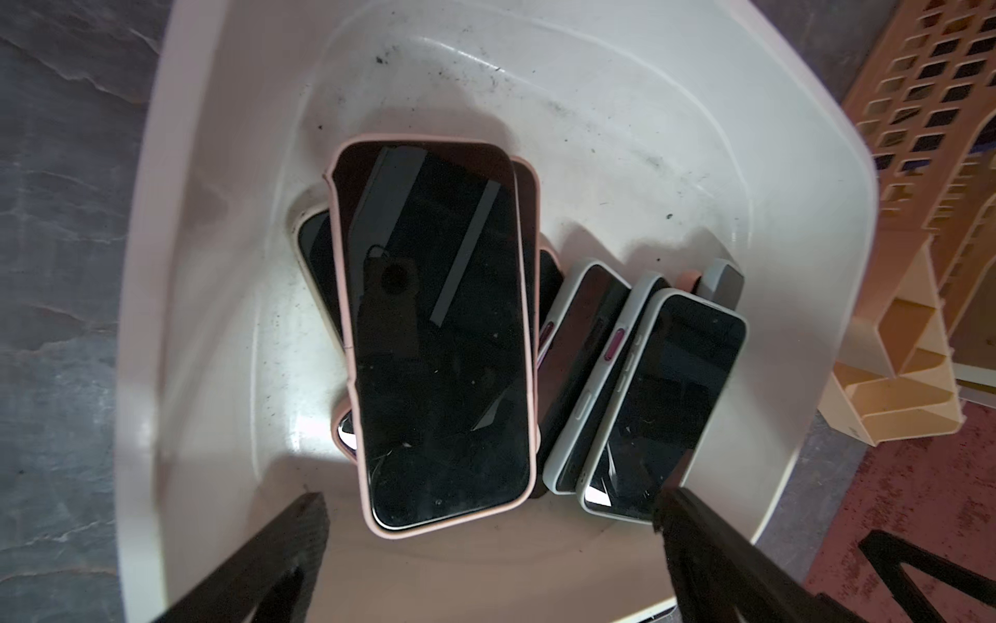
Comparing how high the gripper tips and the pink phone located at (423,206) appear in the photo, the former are lower.
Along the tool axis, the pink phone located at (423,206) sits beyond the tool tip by 76 millimetres.
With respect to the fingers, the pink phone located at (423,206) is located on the left.
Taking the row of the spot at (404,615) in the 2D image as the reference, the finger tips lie above it.
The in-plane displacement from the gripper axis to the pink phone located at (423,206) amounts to 28 millimetres left and 60 millimetres up.
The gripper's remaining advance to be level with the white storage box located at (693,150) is 187 millimetres.
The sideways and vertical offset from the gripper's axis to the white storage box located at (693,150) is 131 millimetres right and 71 millimetres up.
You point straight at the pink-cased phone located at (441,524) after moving 23 millimetres left and 55 millimetres down.
